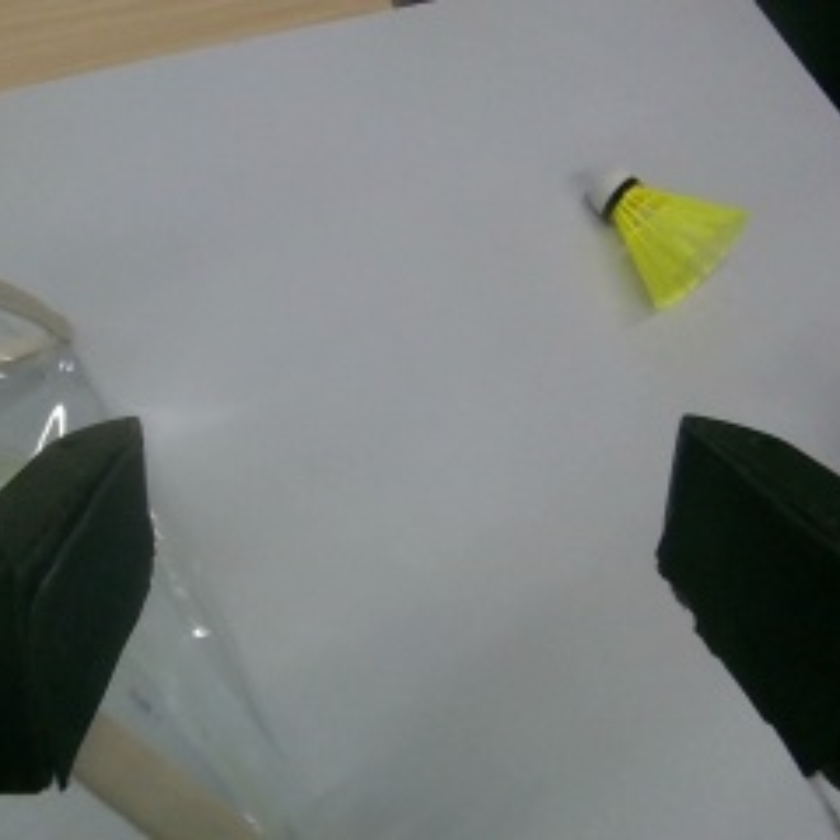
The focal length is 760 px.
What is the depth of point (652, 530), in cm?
38.2
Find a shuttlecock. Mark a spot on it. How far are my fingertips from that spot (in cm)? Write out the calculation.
Where the fingertips would meet: pixel (398, 470), depth ≈ 11.4 cm
Shuttlecock: pixel (680, 229), depth ≈ 39.6 cm
Ahead = object depth - fingertip depth = 39.6 - 11.4 = 28.2 cm
Right of the fingertips ≈ 17.2 cm
Down from the fingertips ≈ -10.8 cm
Straight-line distance = sqrt(ahead^2 + right^2 + down^2) = sqrt(28.2^2 + 17.2^2 + (-10.8)^2) = 34.8 cm
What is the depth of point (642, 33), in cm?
51.1
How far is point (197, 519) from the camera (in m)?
0.323
